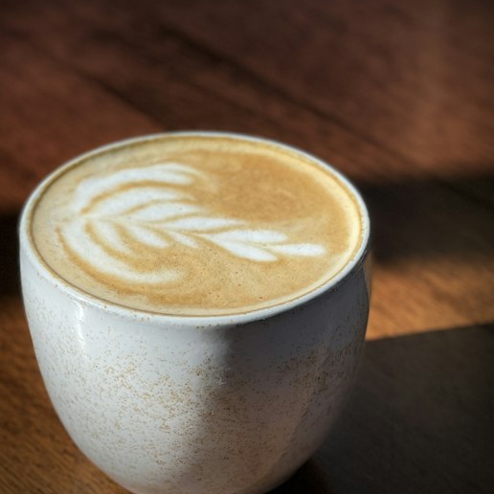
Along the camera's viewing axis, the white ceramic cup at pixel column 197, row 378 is 0.496 m out.
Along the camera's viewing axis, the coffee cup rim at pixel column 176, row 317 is 0.492 m out.
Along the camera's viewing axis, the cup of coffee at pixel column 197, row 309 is 0.499 m out.
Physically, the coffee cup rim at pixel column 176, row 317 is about 0.085 m in length.
